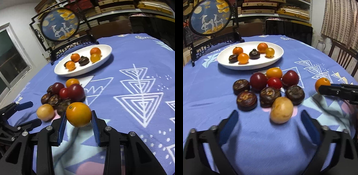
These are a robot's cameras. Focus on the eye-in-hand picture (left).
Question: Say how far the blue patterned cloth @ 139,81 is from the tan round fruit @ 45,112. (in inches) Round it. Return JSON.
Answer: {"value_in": 9}

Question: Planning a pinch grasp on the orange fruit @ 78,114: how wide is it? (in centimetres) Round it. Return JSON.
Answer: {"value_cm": 4}

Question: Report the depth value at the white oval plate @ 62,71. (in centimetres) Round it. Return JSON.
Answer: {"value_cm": 35}

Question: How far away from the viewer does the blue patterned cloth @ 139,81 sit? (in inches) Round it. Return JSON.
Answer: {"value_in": 6}

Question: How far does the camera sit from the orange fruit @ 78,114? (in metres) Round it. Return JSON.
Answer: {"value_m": 0.10}

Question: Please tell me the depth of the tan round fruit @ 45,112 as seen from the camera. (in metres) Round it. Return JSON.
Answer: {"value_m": 0.17}

